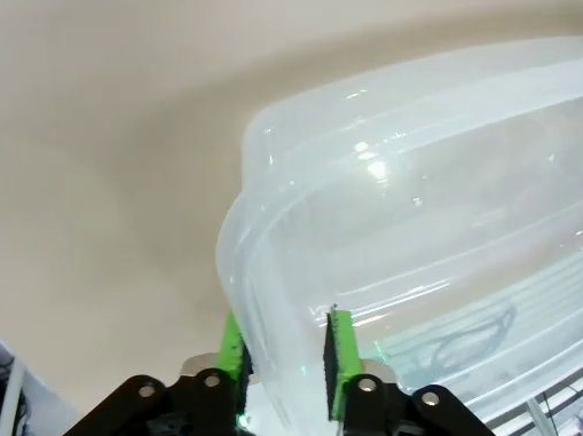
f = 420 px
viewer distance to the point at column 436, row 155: 22.9 cm.
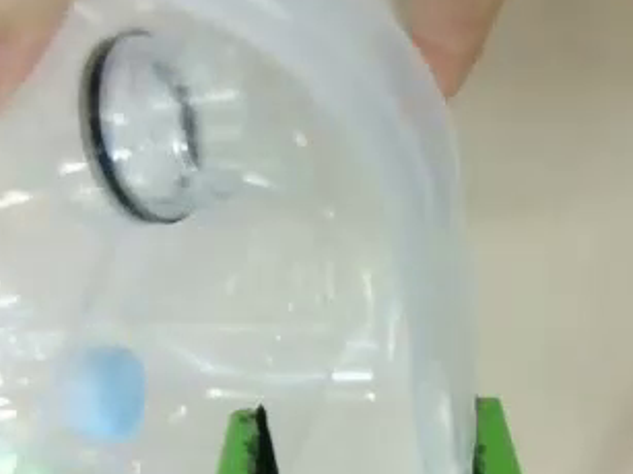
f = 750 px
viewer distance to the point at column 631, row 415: 40.5 cm.
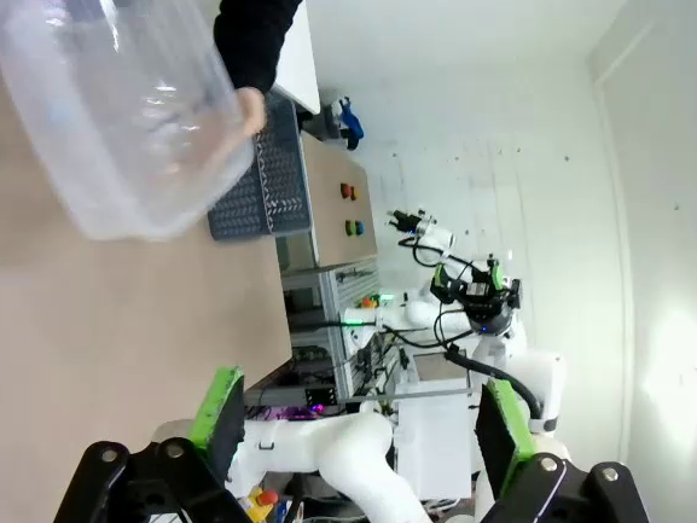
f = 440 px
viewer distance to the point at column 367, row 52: 283.1 cm.
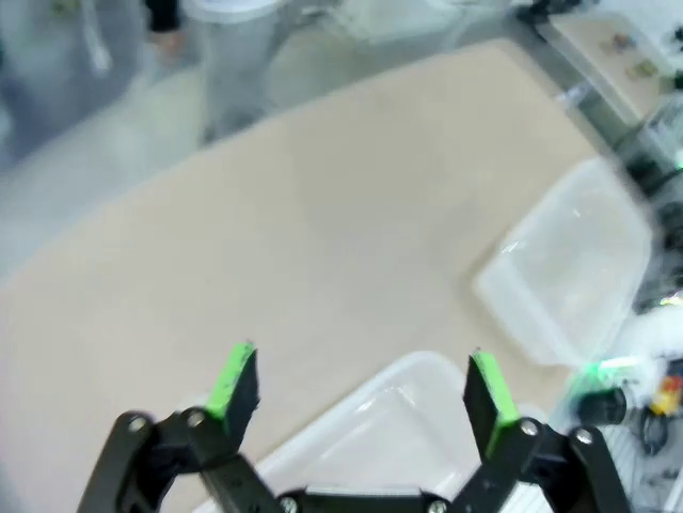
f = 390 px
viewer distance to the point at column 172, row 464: 9.2 cm.
